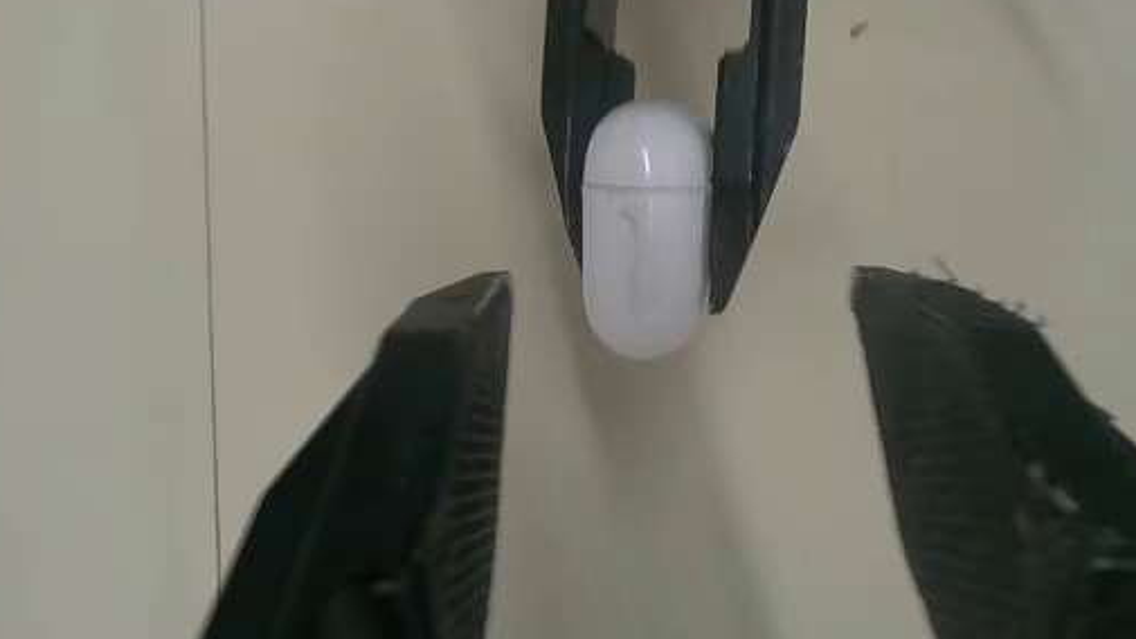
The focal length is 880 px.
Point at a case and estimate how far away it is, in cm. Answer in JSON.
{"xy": [644, 257], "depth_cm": 15.0}
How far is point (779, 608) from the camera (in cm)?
21.6
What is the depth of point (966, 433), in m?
0.073
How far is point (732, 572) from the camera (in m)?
0.222
